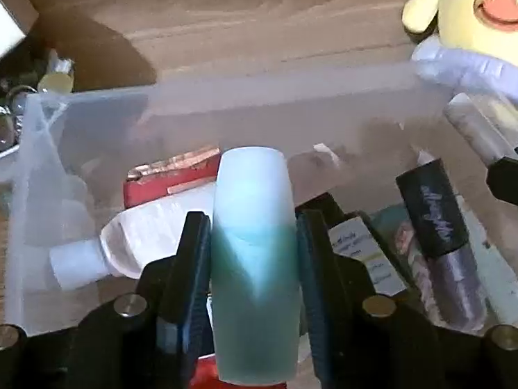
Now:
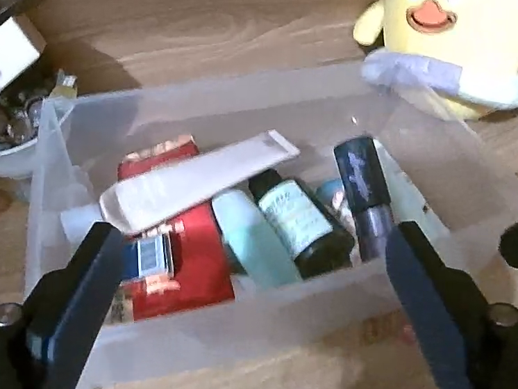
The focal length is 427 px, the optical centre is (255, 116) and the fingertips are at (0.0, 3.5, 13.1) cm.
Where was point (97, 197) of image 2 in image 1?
[98, 229]
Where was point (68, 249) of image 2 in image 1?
[62, 295]
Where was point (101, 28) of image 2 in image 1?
out of view
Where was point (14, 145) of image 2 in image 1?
out of view
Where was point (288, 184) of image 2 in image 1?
[353, 222]
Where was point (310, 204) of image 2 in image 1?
[377, 251]
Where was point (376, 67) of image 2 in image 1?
[434, 64]
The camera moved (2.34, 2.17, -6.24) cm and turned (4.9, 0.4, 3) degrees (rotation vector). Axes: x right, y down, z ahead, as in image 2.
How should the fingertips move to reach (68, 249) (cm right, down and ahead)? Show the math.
Match in image 1: (62, 295)
Lens distortion: too large to triangulate
Depth ≈ 20.8 cm
Right of the camera ≈ -10.1 cm
Down from the camera ≈ 7.2 cm
Offset = (right, down, depth) - fingertips = (-10.1, 7.2, 20.8) - (0.0, 3.5, 13.1) = (-10.1, 3.7, 7.7) cm
Between the fingers? no
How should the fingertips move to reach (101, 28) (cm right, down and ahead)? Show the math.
Match in image 1: out of view, so can't triangulate
Depth ≈ 33.4 cm
Right of the camera ≈ -12.8 cm
Down from the camera ≈ -7.3 cm
Offset = (right, down, depth) - fingertips = (-12.8, -7.3, 33.4) - (0.0, 3.5, 13.1) = (-12.8, -10.8, 20.3) cm
Between the fingers? no
